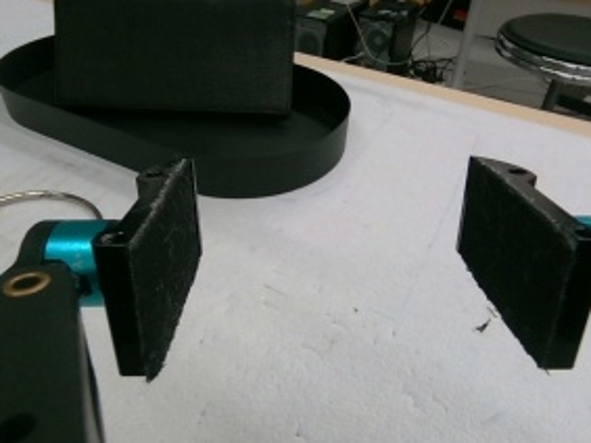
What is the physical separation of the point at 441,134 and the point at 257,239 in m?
0.184

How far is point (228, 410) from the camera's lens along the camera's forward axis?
178 mm

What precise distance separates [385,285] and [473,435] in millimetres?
79

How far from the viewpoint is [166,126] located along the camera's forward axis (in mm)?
346

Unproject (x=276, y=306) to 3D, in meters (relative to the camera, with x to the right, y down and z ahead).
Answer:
(-0.009, 0.040, 0.218)

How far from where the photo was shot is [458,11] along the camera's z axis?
2.561m

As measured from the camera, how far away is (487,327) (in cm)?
21.3

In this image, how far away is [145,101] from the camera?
0.348m

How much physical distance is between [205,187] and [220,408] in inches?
5.45

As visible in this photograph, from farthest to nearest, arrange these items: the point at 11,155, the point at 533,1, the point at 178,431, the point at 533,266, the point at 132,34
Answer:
1. the point at 533,1
2. the point at 132,34
3. the point at 11,155
4. the point at 178,431
5. the point at 533,266

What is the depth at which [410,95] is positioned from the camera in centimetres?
40.7

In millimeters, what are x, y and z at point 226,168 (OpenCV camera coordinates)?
(-40, -31, 266)

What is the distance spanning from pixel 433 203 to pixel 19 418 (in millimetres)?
264

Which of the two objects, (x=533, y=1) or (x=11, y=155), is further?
(x=533, y=1)

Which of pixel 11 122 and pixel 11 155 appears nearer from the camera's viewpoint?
pixel 11 155

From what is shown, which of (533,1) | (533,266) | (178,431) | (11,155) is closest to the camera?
(533,266)

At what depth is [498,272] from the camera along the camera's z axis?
0.097 meters

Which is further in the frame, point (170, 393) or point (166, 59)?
point (166, 59)

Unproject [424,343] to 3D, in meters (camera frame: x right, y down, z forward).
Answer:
(0.058, 0.055, 0.205)

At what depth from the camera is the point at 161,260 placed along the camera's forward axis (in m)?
0.085

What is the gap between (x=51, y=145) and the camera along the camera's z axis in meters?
0.321

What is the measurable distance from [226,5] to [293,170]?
0.152 meters
